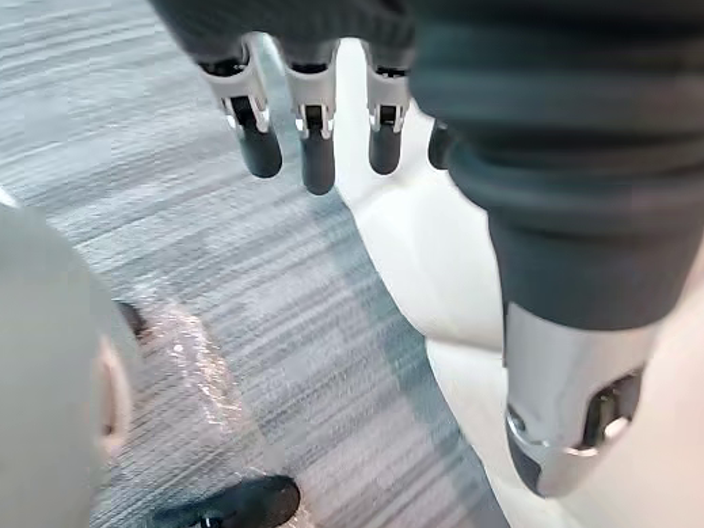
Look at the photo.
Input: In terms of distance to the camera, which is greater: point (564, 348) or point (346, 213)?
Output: point (346, 213)
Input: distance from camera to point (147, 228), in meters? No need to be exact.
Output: 0.57
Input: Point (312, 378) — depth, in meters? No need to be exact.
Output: 0.61
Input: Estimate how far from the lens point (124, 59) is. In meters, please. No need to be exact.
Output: 0.60
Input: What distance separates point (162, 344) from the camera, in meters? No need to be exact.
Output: 0.56
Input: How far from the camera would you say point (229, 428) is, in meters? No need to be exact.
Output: 0.56
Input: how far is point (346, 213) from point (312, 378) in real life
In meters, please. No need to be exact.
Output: 0.26
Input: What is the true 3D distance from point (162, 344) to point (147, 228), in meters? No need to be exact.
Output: 0.15
